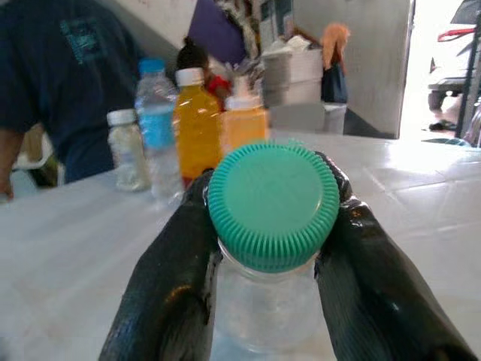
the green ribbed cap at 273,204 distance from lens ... 7 centimeters.
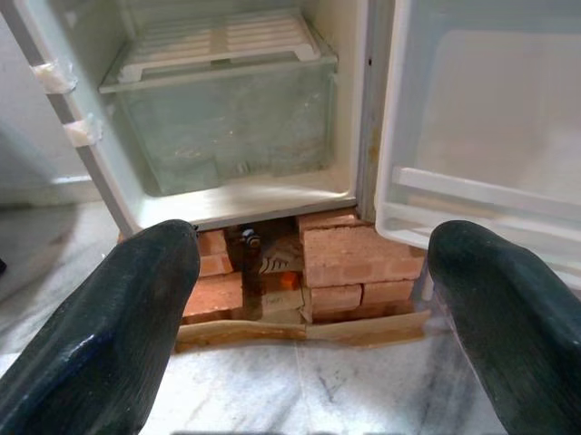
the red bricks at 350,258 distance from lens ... 65 centimeters.
